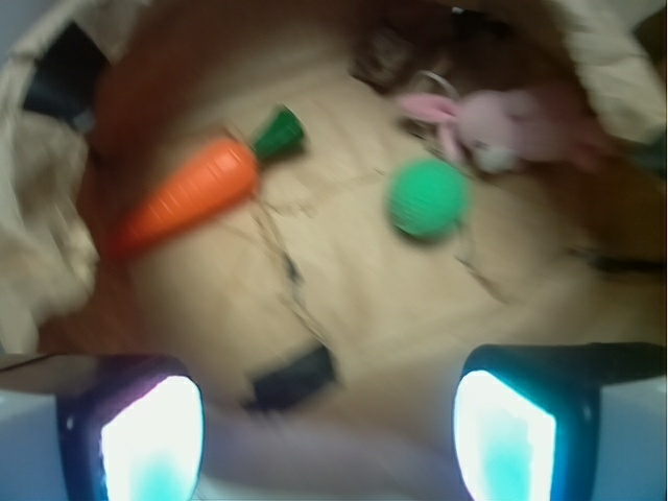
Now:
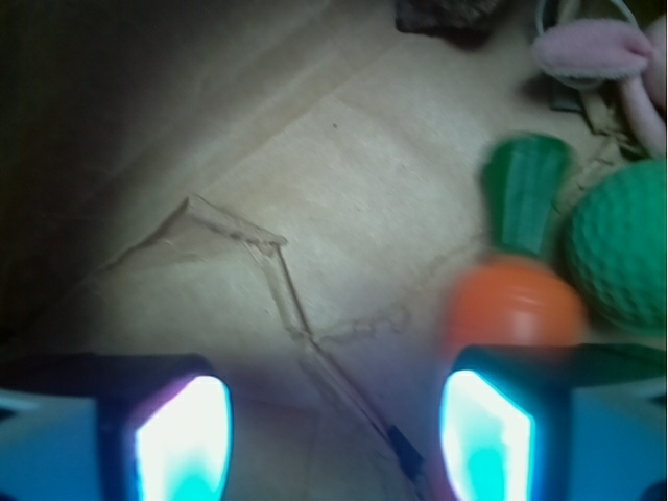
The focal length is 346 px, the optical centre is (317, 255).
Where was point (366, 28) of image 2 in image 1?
[334, 69]
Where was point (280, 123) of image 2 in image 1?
[278, 101]
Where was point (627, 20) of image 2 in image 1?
[447, 95]
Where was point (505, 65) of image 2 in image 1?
[394, 106]
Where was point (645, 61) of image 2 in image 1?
[454, 118]
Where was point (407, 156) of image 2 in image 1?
[333, 135]
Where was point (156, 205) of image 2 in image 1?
[204, 121]
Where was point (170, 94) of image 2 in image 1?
[229, 70]
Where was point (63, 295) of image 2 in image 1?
[137, 152]
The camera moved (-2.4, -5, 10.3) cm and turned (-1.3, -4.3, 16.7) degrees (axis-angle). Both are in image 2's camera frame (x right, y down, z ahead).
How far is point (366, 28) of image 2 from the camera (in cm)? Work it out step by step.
Match in image 1: (334, 69)
Lens distortion: too large to triangulate
Depth ≈ 10.5 cm
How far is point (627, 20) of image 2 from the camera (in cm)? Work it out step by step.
Match in image 1: (447, 95)
Lens distortion: too large to triangulate
Depth ≈ 7.6 cm
